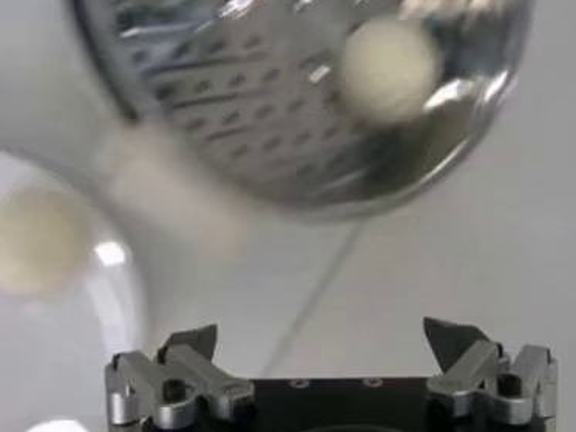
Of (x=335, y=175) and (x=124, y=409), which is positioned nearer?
(x=124, y=409)

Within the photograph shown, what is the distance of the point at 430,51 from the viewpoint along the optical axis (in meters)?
0.346

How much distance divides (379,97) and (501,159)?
30.7 cm

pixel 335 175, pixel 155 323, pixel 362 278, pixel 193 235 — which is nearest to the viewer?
pixel 193 235

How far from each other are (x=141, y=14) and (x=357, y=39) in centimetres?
14.6

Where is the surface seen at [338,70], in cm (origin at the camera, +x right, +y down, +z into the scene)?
(3.7, -10.5, 36.5)

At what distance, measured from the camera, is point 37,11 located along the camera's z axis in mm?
403

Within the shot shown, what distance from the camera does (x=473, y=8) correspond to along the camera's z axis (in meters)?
0.368

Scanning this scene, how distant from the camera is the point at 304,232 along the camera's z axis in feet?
1.791

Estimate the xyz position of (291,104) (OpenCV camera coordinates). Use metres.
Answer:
(0.002, -0.078, 0.353)

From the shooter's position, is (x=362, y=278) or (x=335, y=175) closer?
(x=335, y=175)

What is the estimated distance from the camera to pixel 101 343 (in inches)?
18.11

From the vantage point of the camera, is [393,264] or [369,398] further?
[393,264]

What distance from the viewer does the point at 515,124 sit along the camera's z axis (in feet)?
1.924

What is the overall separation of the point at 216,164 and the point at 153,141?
0.076 m

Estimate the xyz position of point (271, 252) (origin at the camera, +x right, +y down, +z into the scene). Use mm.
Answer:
(-17, 37, 530)

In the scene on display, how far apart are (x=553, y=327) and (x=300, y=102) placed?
1.636 feet

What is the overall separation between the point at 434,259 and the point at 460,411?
0.471 meters

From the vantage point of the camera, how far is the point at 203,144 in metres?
0.330

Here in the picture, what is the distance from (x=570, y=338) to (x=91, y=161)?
624 mm

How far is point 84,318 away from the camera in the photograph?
1.477 ft

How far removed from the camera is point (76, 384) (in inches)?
18.04

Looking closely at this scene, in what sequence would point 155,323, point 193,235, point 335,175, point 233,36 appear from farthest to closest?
point 155,323 → point 335,175 → point 233,36 → point 193,235
